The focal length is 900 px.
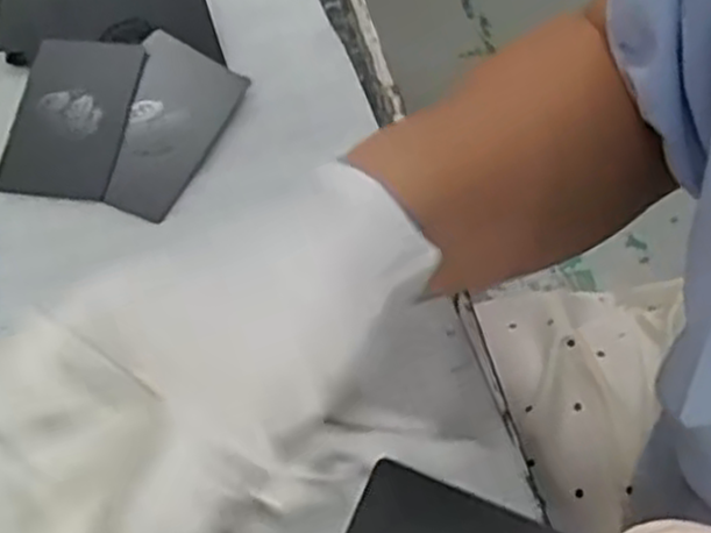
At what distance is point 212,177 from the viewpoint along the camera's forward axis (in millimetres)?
418

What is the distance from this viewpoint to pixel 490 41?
1.55m

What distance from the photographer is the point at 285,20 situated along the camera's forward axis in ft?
1.56

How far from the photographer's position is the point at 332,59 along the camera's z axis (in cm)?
45.6

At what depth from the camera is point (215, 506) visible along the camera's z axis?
8.52 inches

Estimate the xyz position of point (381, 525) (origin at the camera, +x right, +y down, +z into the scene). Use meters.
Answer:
(0.006, 0.064, 0.217)

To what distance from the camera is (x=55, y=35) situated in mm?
463

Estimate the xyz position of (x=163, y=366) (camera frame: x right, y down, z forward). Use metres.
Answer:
(-0.045, 0.024, 0.216)

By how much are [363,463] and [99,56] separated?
29.1 cm

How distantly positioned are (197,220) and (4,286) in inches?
3.42

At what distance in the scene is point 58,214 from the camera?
41.6 cm

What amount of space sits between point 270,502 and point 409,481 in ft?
0.12

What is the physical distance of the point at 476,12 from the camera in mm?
1596

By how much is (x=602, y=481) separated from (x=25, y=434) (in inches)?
12.96

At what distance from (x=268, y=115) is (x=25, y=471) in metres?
0.26

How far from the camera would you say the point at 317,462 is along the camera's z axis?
0.24 meters

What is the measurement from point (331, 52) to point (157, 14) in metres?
0.09

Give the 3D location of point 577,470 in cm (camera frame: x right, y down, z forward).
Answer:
(11.5, 10.6, 45.5)
